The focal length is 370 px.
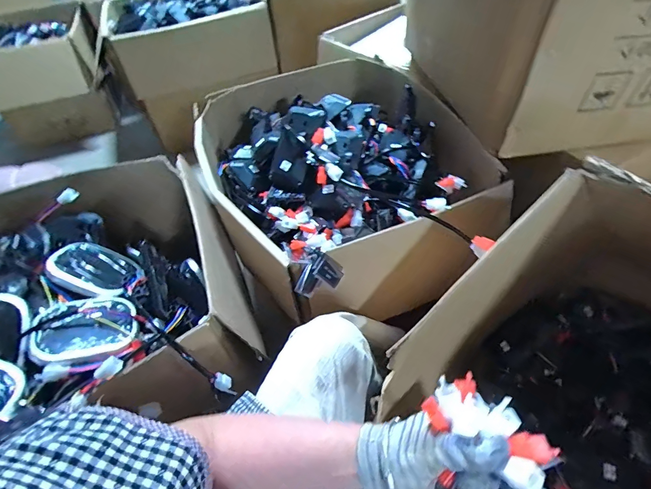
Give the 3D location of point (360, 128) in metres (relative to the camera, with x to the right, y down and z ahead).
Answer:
(0.082, -0.268, 0.849)

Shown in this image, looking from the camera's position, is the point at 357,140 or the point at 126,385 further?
the point at 357,140

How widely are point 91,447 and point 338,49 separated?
1374 mm

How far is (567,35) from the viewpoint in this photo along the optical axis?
0.552m

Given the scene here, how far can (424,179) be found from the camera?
3.082 ft

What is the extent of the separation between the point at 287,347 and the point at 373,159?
42.4 cm

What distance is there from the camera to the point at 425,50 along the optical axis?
942mm

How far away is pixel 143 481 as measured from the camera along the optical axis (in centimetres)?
22.8

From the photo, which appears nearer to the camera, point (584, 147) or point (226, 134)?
point (584, 147)

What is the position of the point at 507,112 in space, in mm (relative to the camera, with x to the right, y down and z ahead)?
(321, -231, 650)

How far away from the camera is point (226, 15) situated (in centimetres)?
132.4

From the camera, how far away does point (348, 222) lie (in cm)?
69.5

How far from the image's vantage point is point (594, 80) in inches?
23.73

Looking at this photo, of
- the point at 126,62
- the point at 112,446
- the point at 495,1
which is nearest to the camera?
the point at 112,446

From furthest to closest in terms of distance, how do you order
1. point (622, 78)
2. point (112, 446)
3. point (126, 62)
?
point (126, 62)
point (622, 78)
point (112, 446)

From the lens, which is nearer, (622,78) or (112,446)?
(112,446)

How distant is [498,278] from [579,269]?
345mm

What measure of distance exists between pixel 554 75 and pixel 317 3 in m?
1.203

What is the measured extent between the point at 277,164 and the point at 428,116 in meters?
0.394

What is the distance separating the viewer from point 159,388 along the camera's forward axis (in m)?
0.540

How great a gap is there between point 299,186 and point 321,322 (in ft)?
0.955

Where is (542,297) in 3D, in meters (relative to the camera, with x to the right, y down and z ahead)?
(0.487, 0.119, 0.827)

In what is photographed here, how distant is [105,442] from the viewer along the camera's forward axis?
0.237 meters
